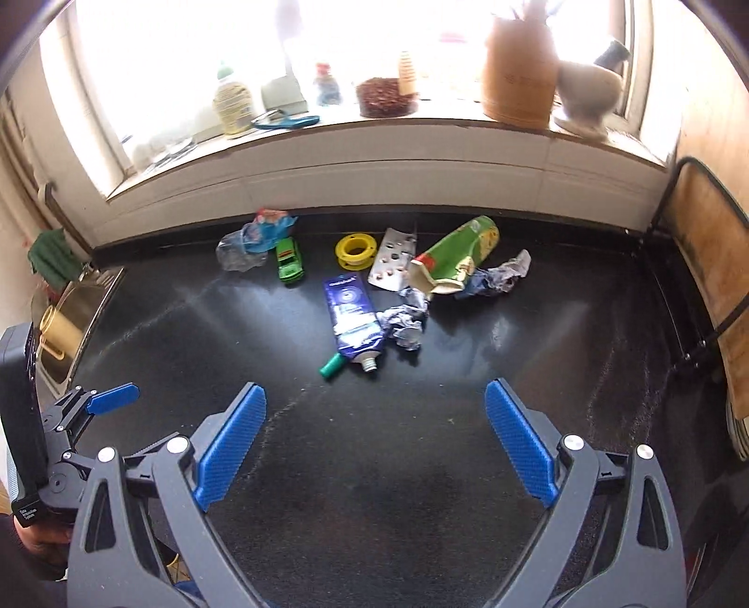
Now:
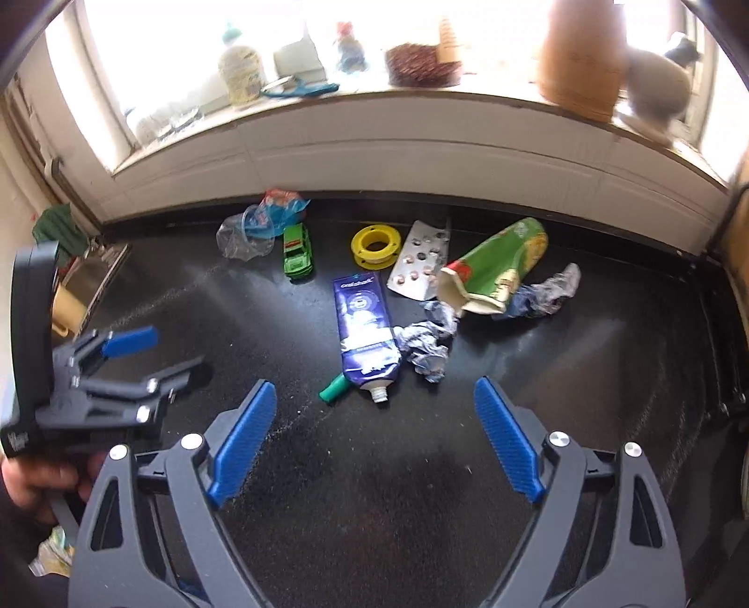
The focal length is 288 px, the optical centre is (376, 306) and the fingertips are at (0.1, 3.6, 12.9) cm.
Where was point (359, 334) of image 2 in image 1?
[348, 320]
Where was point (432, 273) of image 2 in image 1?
[405, 269]
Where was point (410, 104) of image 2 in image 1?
[378, 131]
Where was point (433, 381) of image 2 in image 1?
[412, 349]
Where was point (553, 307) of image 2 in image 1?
[507, 285]
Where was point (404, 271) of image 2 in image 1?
[381, 268]
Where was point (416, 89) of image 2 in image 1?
[382, 119]
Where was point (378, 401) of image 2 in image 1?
[369, 369]
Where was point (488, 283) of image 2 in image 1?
[450, 270]
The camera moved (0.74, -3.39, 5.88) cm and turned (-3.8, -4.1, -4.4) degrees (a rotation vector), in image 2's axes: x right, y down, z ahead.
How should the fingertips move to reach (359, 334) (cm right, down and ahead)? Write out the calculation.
Same point in image 1: (348, 320)
Lens distortion: small
Without the rotation = (348, 320) rotated by (3.8, 4.1, 4.4) degrees = (368, 299)
Parallax in y = 299 − 334 = -35 px
Pixels from centre = 299 − 306 = -7 px
Depth = (focal length × move down − pixels from centre × move ahead) ÷ parallax = (288 × (-3.39) − (-7) × 5.88) ÷ (-35) = (-976.32 − (-41.16)) ÷ (-35) = -935.16 ÷ (-35) = 26.7 cm
Right of the camera = (x − centre x) × depth ÷ focal length = (359 − 376) × 26.7 ÷ 288 = -1.6 cm
Down from the camera = (y − centre y) × depth ÷ focal length = (334 − 306) × 26.7 ÷ 288 = 2.6 cm
Offset = (right, down, depth) − fingertips = (-1.6, 2.6, 26.7) − (0.1, 3.6, 12.9) = (-1.7, -1.0, 13.8) cm
Between the fingers? no
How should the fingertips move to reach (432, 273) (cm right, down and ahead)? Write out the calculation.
Same point in image 1: (405, 269)
Lens distortion: small
Without the rotation = (405, 269) rotated by (3.8, 4.1, 4.4) degrees = (430, 252)
Parallax in y = 252 − 273 = -21 px
Pixels from centre = 252 − 306 = -54 px
Depth = (focal length × move down − pixels from centre × move ahead) ÷ parallax = (288 × (-3.39) − (-54) × 5.88) ÷ (-21) = (-976.32 − (-317.52)) ÷ (-21) = -658.8 ÷ (-21) = 31.4 cm
Right of the camera = (x − centre x) × depth ÷ focal length = (432 − 376) × 31.4 ÷ 288 = 6.1 cm
Down from the camera = (y − centre y) × depth ÷ focal length = (273 − 306) × 31.4 ÷ 288 = -3.6 cm
Offset = (right, down, depth) − fingertips = (6.1, -3.6, 31.4) − (0.1, 3.6, 12.9) = (6.0, -7.2, 18.5) cm
Between the fingers? no
